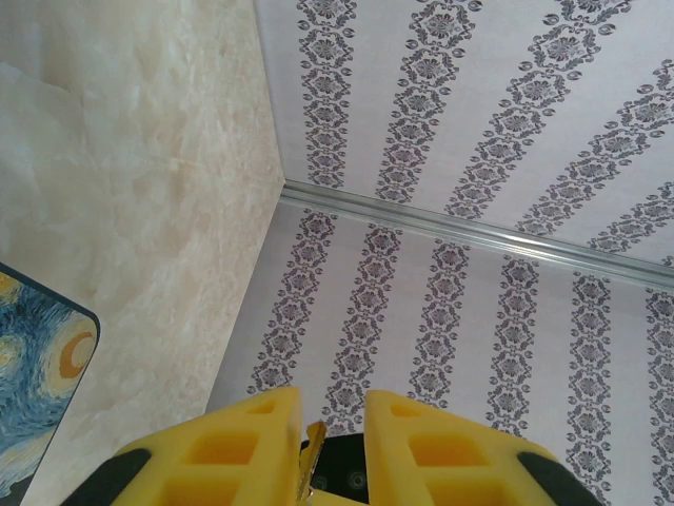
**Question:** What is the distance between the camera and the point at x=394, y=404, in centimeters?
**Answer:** It's 8.2 centimeters away.

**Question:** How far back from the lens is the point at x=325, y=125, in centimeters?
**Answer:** Roughly 65.8 centimeters.

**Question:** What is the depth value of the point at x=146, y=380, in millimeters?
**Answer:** The camera is 406 millimeters from the point at x=146, y=380.

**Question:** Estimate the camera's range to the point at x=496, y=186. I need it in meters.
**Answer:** About 0.690 meters from the camera.

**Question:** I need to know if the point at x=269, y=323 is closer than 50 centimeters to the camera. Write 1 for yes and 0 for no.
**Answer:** 0

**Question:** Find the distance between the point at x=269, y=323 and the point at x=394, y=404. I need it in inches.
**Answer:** roughly 27.0 inches

